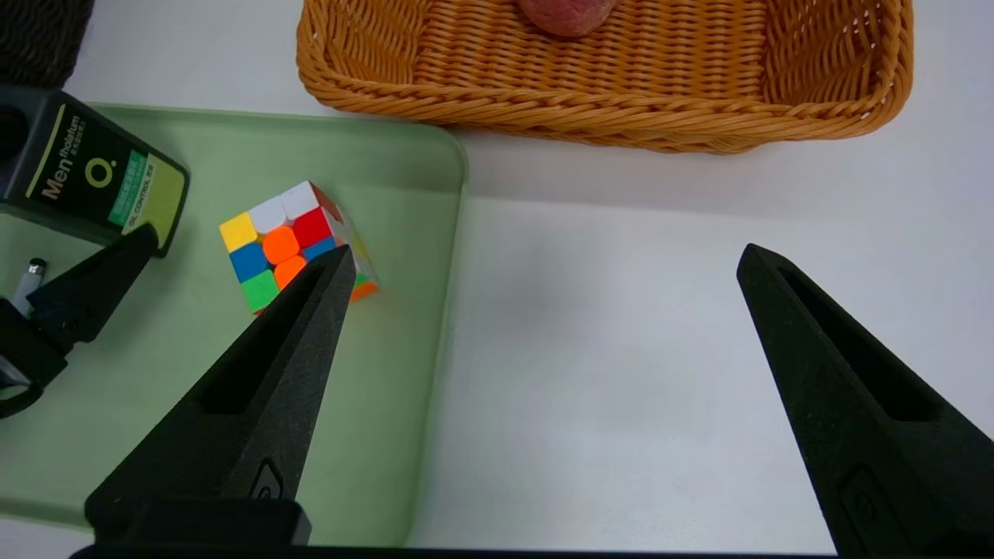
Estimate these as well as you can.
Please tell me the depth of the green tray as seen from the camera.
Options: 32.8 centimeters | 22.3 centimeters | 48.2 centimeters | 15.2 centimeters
32.8 centimeters
